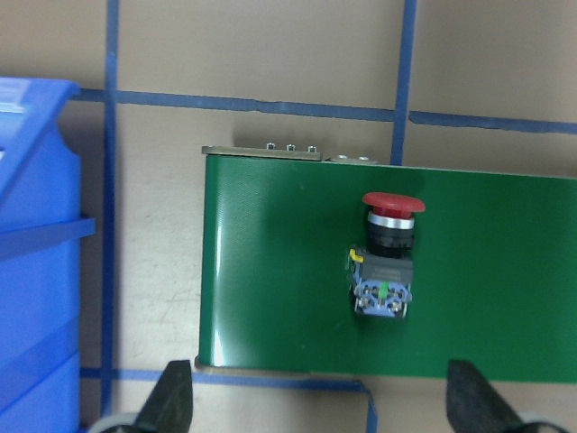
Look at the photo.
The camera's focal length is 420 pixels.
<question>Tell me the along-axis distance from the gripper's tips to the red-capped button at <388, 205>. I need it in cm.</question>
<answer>12.2</answer>
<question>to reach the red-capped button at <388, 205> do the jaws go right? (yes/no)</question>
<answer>yes</answer>
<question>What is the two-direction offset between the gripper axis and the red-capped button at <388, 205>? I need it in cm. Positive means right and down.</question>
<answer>[5.1, -5.3]</answer>
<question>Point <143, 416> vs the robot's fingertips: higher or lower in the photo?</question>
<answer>lower</answer>
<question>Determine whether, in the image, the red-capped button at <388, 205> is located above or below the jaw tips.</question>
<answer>above</answer>
